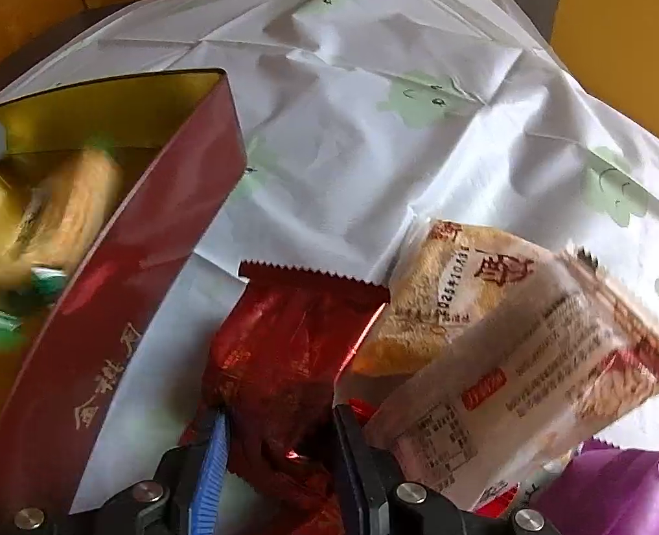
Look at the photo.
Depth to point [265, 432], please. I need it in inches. I'd estimate 4 in.
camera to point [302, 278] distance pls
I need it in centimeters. I'd estimate 12 cm.
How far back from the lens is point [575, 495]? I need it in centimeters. 8 cm, roughly.
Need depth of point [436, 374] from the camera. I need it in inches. Estimated at 4 in.
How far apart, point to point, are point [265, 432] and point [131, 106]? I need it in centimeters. Close to 19 cm.
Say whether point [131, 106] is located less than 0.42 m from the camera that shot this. Yes.
